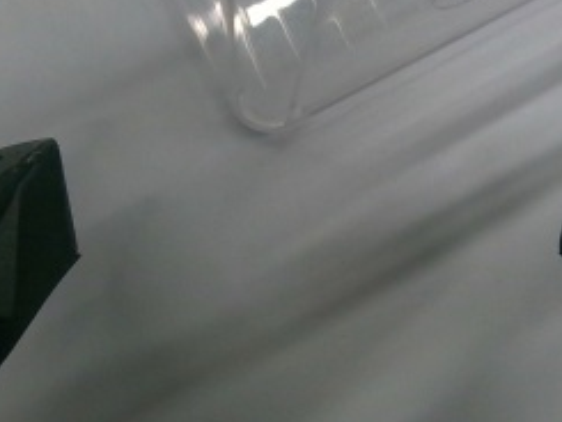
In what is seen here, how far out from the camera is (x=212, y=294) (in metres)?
0.106

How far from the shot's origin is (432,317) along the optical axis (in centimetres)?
10.9

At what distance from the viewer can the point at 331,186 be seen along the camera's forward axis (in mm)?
110

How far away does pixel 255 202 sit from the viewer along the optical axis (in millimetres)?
108

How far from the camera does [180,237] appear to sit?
10.6cm

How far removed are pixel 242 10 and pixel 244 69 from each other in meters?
0.014

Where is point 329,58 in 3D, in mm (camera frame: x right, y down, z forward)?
(11, -35, 112)

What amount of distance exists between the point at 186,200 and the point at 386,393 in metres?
0.059

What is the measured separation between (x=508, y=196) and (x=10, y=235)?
0.327 feet

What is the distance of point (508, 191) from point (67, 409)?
0.344ft

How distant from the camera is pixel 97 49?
10.8cm

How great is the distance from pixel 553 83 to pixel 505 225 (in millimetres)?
37

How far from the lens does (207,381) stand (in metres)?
0.104

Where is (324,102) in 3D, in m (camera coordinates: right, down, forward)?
(0.010, -0.025, 0.111)

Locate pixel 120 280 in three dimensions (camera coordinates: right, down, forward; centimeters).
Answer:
(-3.3, 1.4, 10.4)

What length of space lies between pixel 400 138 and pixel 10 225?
0.079m

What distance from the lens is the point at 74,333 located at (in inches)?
4.05

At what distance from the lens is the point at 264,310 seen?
0.106 meters
